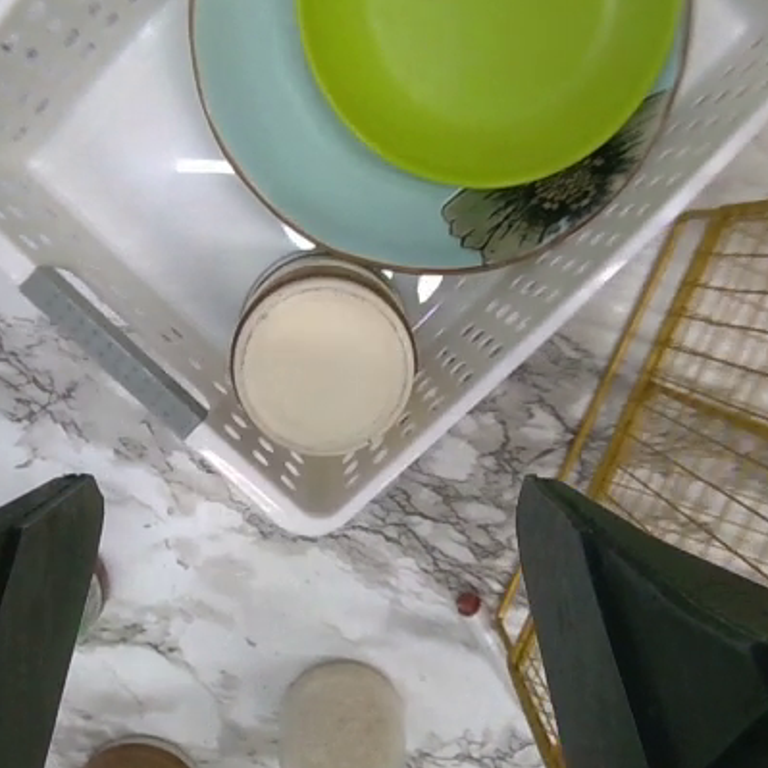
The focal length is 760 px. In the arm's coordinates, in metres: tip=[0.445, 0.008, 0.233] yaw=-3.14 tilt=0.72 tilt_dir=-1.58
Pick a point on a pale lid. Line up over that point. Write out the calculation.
Pale lid: at (324, 355)
Where the gripper would land: (316, 397)
Error right in the image ≈ 0.002 m
Error up in the image ≈ 0.015 m
Image right, in the arm's axes = (cos(yaw), sin(yaw)) = (cos(-3.14), sin(-3.14)) = (-1.000, -0.002)
Image up, in the arm's axes = (-sin(yaw), cos(yaw)) = (0.002, -1.000)
Move = error right * image right + error up * image up = 0.002 * (-1.000, -0.002) + 0.015 * (0.002, -1.000) = (-0.002, -0.015) m
Goal = tip + move = (0.445, 0.008) + (-0.002, -0.015) = (0.443, -0.007) m
Distance to move = sqrt((-0.002)^2 + (-0.015)^2) = 0.015 m
Lined up already (within 0.02 m)? 0.015 < 0.02, so yes
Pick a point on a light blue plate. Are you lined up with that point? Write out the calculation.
Light blue plate: at (366, 210)
Where the gripper would land: (316, 397)
Error right in the image ≈ 0.020 m
Error up in the image ≈ 0.071 m
Image right, in the arm's axes = (cos(yaw), sin(yaw)) = (cos(-3.14), sin(-3.14)) = (-1.000, -0.002)
Image up, in the arm's axes = (-sin(yaw), cos(yaw)) = (0.002, -1.000)
Move = error right * image right + error up * image up = 0.020 * (-1.000, -0.002) + 0.071 * (0.002, -1.000) = (-0.020, -0.071) m
Goal = tip + move = (0.445, 0.008) + (-0.020, -0.071) = (0.425, -0.063) m
Distance to move = sqrt((-0.020)^2 + (-0.071)^2) = 0.074 m
Lined up (within 0.02 m)? 0.074 >= 0.02, so no
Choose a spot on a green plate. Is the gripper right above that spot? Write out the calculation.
Green plate: at (486, 52)
Where the gripper would land: (316, 397)
Error right in the image ≈ 0.068 m
Error up in the image ≈ 0.134 m
Image right, in the arm's axes = (cos(yaw), sin(yaw)) = (cos(-3.14), sin(-3.14)) = (-1.000, -0.002)
Image up, in the arm's axes = (-sin(yaw), cos(yaw)) = (0.002, -1.000)
Move = error right * image right + error up * image up = 0.068 * (-1.000, -0.002) + 0.134 * (0.002, -1.000) = (-0.068, -0.134) m
Goal = tip + move = (0.445, 0.008) + (-0.068, -0.134) = (0.377, -0.126) m
Distance to move = sqrt((-0.068)^2 + (-0.134)^2) = 0.150 m
Lined up (within 0.02 m)? 0.150 >= 0.02, so no
